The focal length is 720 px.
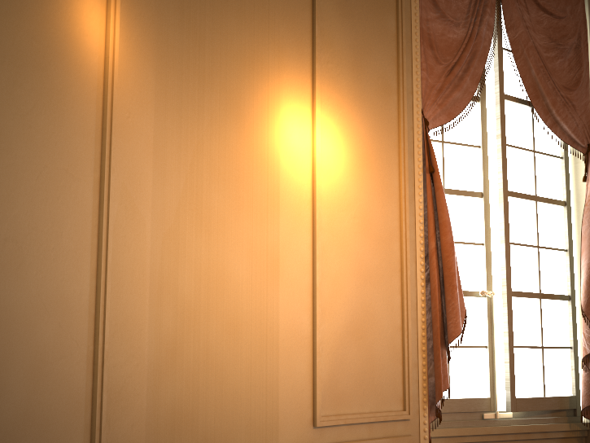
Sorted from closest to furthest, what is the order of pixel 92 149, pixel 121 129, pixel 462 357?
pixel 92 149 → pixel 121 129 → pixel 462 357

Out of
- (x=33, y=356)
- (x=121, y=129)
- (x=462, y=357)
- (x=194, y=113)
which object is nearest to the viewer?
(x=33, y=356)

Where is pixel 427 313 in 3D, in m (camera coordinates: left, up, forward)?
(-0.74, -0.51, 4.01)

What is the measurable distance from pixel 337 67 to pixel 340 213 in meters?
0.75

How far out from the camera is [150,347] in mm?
2453

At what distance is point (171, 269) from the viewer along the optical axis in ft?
8.56

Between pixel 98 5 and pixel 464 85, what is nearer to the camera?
pixel 98 5

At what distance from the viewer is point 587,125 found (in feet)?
15.2

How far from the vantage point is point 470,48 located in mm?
4302

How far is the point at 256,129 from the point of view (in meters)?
3.20

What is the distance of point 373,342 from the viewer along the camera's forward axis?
3.64 m

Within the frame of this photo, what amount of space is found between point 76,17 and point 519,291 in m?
3.15

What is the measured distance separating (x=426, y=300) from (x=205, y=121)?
5.82ft

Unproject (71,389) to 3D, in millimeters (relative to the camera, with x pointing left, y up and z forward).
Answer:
(641, -481, 2046)

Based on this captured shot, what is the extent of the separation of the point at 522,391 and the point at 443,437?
587 millimetres

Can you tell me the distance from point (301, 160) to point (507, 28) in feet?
6.40

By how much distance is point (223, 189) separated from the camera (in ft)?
9.72

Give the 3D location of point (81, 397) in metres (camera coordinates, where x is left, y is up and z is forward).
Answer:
(0.62, -0.52, 2.09)

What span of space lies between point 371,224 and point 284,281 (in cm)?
73

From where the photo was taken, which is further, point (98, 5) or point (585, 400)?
point (585, 400)

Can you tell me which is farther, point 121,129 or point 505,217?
point 505,217

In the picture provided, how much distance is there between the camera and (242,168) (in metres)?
3.09

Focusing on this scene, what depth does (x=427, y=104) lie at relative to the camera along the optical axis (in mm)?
4153
